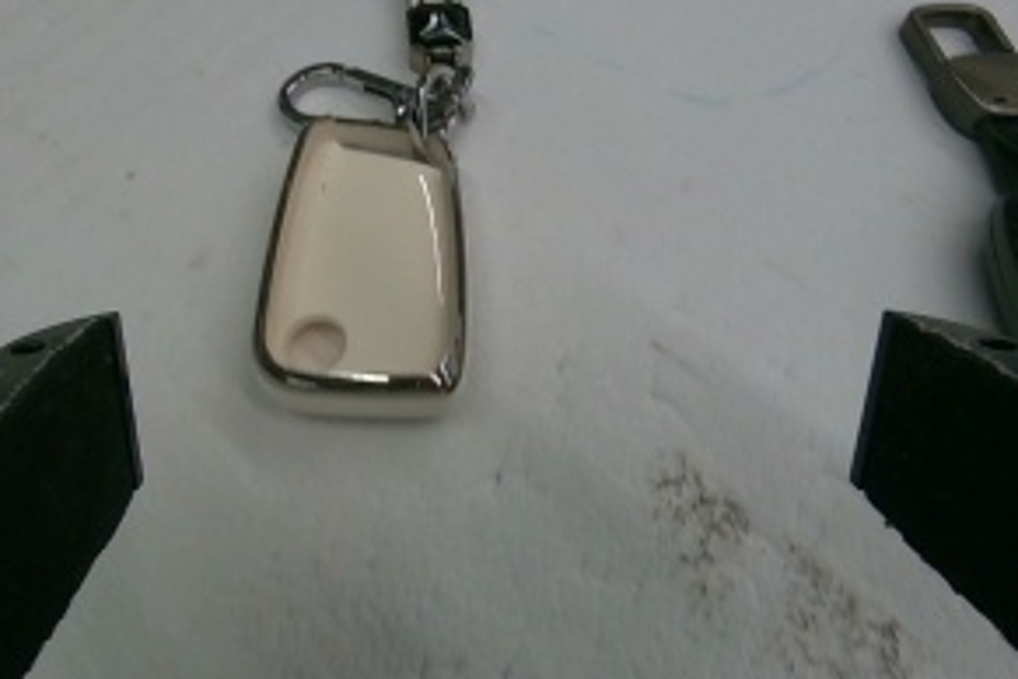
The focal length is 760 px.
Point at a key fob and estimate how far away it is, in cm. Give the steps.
Pixel: (358, 334)
Edge pixels: (267, 267), (463, 267)
Size in pixels = 463 - 267 = 196 px
Real size ≈ 3.8 cm
Distance from the camera = focal length · real size / size in pixels = 760 · 3.8 / 196 = 14.7 cm
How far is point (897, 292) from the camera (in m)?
0.157
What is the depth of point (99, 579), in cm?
13.1
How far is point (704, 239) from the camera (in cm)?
16.5
